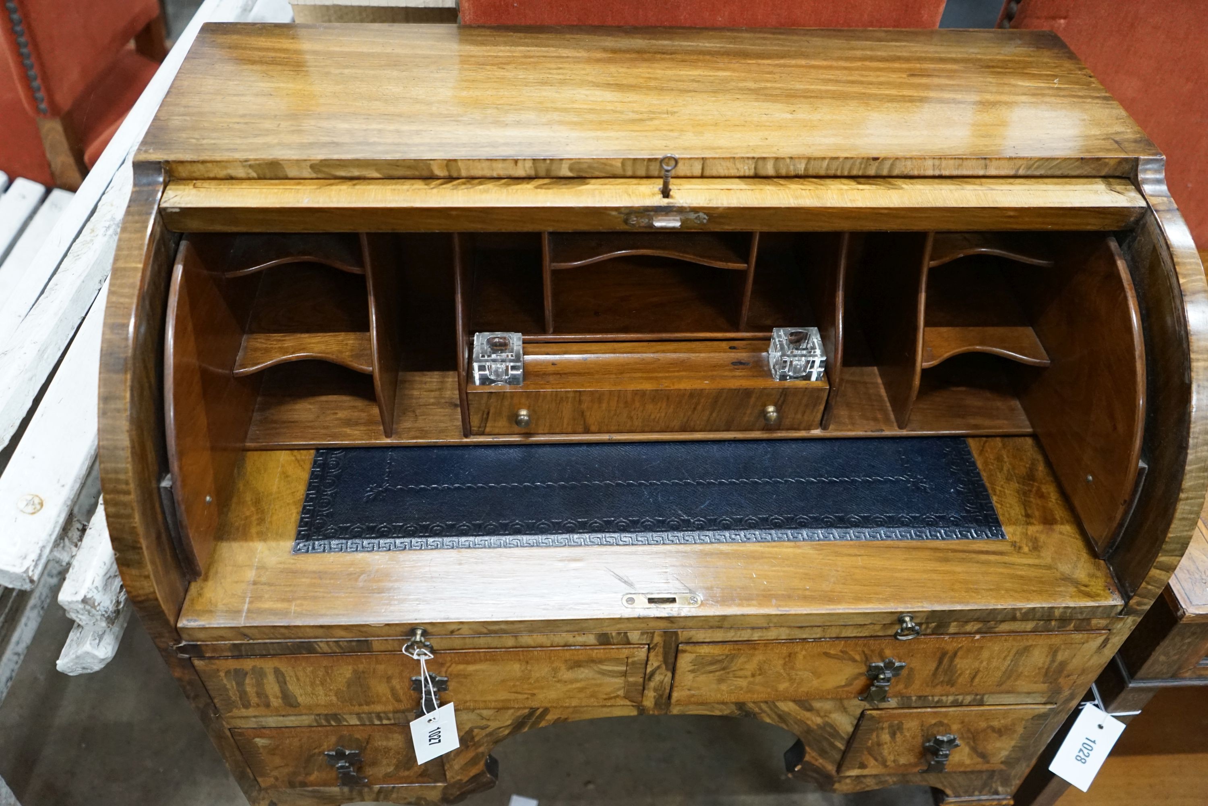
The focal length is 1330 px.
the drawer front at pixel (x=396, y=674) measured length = 37.4 cm
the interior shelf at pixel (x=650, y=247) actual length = 17.0 cm
